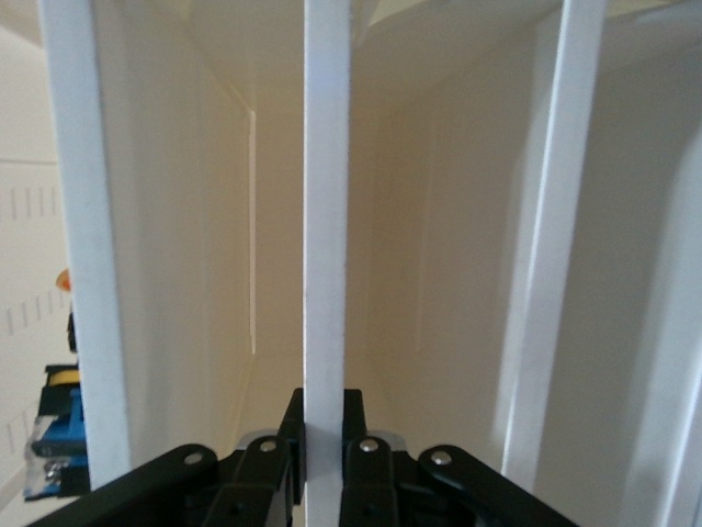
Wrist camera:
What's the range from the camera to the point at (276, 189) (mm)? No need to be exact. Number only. 429
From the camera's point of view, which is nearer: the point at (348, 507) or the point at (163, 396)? point at (348, 507)
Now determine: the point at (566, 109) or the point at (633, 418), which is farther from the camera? point at (633, 418)
